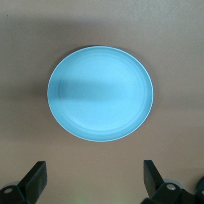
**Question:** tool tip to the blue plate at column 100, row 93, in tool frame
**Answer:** Go 0.1 centimeters to the right, 5.8 centimeters up and 17.0 centimeters forward.

